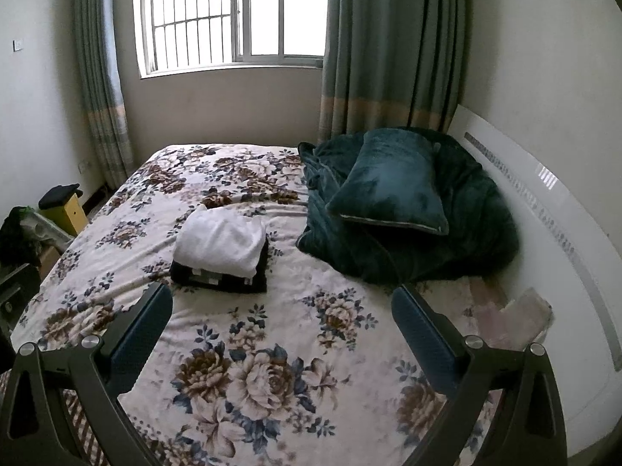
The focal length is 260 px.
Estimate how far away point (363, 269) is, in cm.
80.1
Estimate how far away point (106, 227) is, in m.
0.99
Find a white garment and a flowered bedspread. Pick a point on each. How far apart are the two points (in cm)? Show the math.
White garment: at (217, 240), depth ≈ 78.6 cm
Flowered bedspread: at (300, 377), depth ≈ 58.3 cm
Gap in the image plane ≈ 43.2 cm
Depth gap = 78.6 − 58.3 = 20.3 cm
Straight-line distance = √(gap in the image plane² + depth gap²) = √(43.2² + 20.3²) = 47.7 cm
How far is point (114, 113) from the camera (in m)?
1.59
